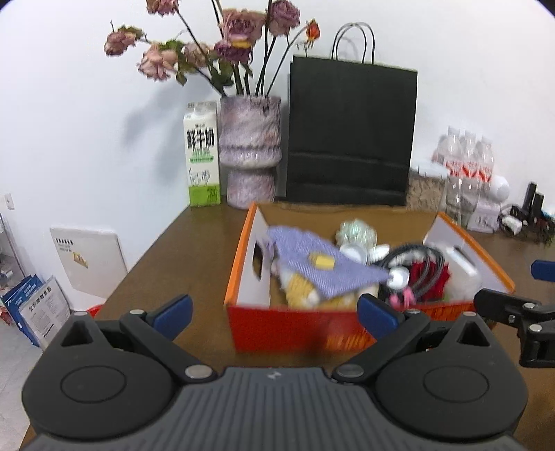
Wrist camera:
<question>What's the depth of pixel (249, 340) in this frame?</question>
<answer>22.8 cm</answer>
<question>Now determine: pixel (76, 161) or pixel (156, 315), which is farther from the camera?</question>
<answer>pixel (76, 161)</answer>
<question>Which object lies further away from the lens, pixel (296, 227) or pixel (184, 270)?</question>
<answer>pixel (296, 227)</answer>
